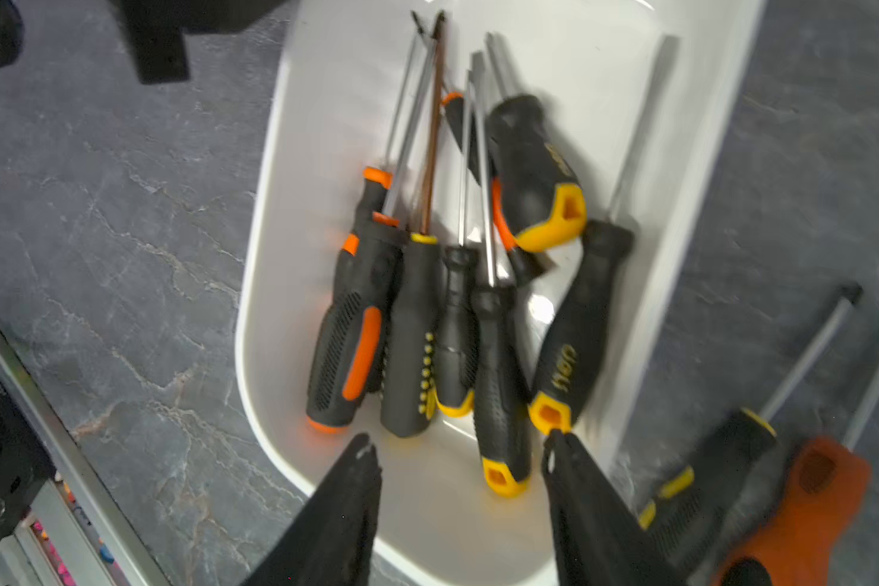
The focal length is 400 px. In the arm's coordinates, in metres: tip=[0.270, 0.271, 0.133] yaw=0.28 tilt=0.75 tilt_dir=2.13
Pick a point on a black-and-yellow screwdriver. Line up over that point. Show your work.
Black-and-yellow screwdriver: pixel (714, 471)
Where the gripper would land: (507, 409)
Gap right in the image: about 0.083 m
Gap up in the image: about -0.022 m
Image right, in the arm's axes = (cos(yaw), sin(yaw)) = (cos(0.28), sin(0.28)) = (0.961, 0.276)
Image up, in the arm's axes = (-sin(yaw), cos(yaw)) = (-0.276, 0.961)
Move = gap right * image right + gap up * image up = 0.083 * (0.961, 0.276) + (-0.022) * (-0.276, 0.961) = (0.086, 0.002) m
Goal = tip + move = (0.270, 0.271) + (0.086, 0.002) = (0.356, 0.273) m
Distance to move = sqrt(0.086^2 + 0.002^2) = 0.086 m
Lined up already (within 0.02 m)? 0.086 >= 0.02, so no
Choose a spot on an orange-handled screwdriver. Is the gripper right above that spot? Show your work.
Orange-handled screwdriver: pixel (799, 503)
Where the gripper would land: (507, 409)
Gap right in the image: about 0.112 m
Gap up in the image: about -0.031 m
Image right, in the arm's axes = (cos(yaw), sin(yaw)) = (cos(0.28), sin(0.28)) = (0.961, 0.276)
Image up, in the arm's axes = (-sin(yaw), cos(yaw)) = (-0.276, 0.961)
Move = gap right * image right + gap up * image up = 0.112 * (0.961, 0.276) + (-0.031) * (-0.276, 0.961) = (0.116, 0.001) m
Goal = tip + move = (0.270, 0.271) + (0.116, 0.001) = (0.386, 0.272) m
Distance to move = sqrt(0.116^2 + 0.001^2) = 0.116 m
Lined up (within 0.02 m)? 0.116 >= 0.02, so no
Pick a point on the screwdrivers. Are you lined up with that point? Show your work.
Screwdrivers: pixel (417, 318)
Where the gripper would land: (507, 409)
Gap right in the image: about -0.042 m
Gap up in the image: about 0.036 m
Image right, in the arm's axes = (cos(yaw), sin(yaw)) = (cos(0.28), sin(0.28)) = (0.961, 0.276)
Image up, in the arm's axes = (-sin(yaw), cos(yaw)) = (-0.276, 0.961)
Move = gap right * image right + gap up * image up = -0.042 * (0.961, 0.276) + 0.036 * (-0.276, 0.961) = (-0.050, 0.023) m
Goal = tip + move = (0.270, 0.271) + (-0.050, 0.023) = (0.220, 0.294) m
Distance to move = sqrt((-0.050)^2 + 0.023^2) = 0.055 m
Lined up (within 0.02 m)? 0.055 >= 0.02, so no
